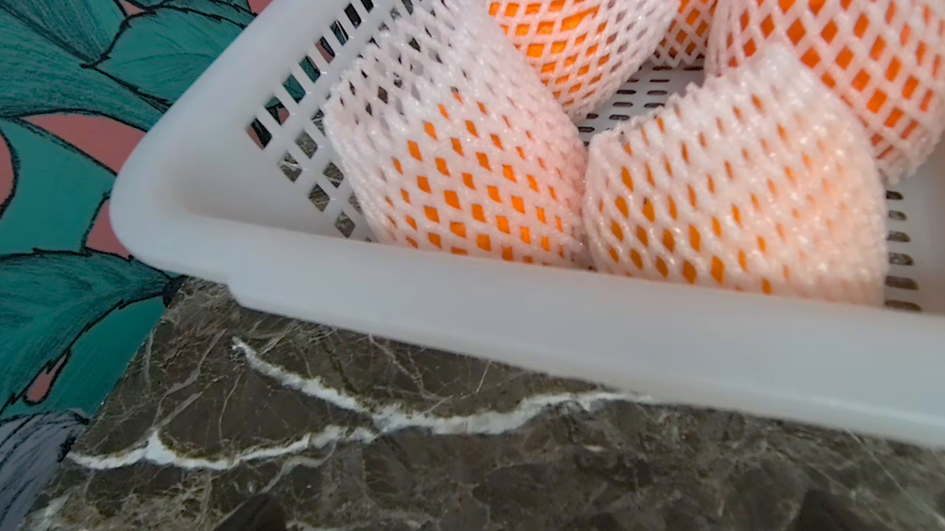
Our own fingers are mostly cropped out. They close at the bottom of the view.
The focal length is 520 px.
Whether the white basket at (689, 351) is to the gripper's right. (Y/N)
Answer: Y.
